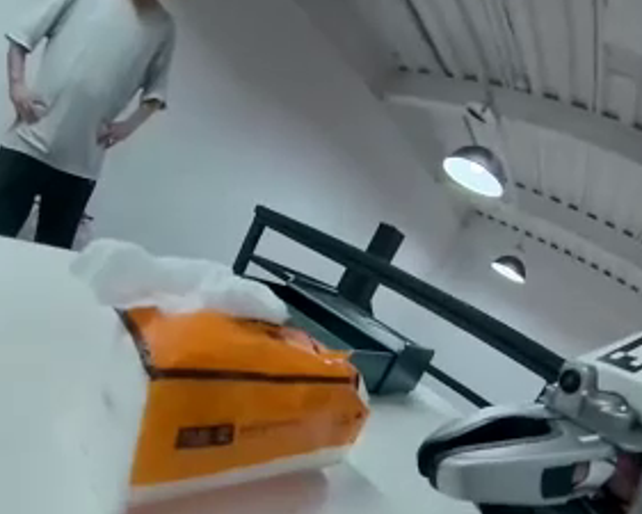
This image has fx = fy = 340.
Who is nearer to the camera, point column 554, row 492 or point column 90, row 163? Point column 554, row 492.
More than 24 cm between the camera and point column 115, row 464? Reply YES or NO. NO.
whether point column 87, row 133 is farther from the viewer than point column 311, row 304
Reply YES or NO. YES.
